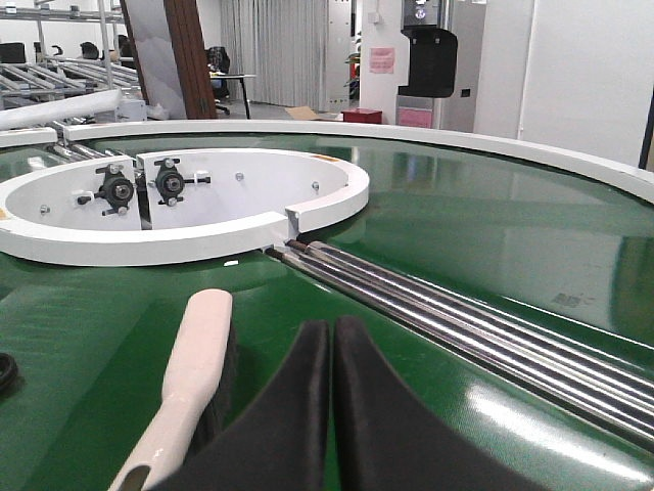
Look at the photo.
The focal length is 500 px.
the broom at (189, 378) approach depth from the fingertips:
16.5 centimeters
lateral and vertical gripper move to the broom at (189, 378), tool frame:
Left by 8.6 centimeters / down by 13.3 centimeters
